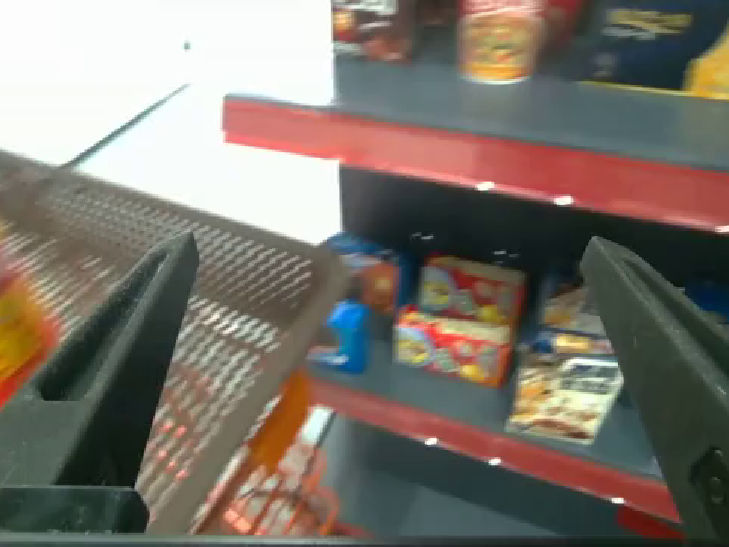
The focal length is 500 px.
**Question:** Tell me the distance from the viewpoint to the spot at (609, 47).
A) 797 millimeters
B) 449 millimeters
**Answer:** B) 449 millimeters

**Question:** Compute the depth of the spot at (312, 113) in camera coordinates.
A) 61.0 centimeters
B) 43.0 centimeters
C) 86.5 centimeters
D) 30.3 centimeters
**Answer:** B) 43.0 centimeters

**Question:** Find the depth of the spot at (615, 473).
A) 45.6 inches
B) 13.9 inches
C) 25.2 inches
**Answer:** C) 25.2 inches

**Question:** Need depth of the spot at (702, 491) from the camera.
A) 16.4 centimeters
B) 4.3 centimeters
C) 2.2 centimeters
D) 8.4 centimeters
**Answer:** D) 8.4 centimeters

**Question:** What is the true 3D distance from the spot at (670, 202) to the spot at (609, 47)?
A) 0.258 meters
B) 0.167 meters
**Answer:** B) 0.167 meters

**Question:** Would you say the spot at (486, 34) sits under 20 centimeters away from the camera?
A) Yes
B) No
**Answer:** B) No

